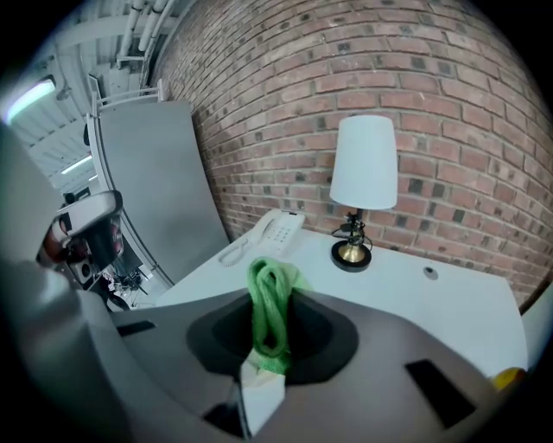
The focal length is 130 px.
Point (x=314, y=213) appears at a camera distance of 51.4 centimeters.
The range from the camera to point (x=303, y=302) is 7.8 centimeters.
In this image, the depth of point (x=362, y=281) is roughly 31.1 centimeters.
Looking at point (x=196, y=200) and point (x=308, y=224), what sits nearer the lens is point (x=308, y=224).
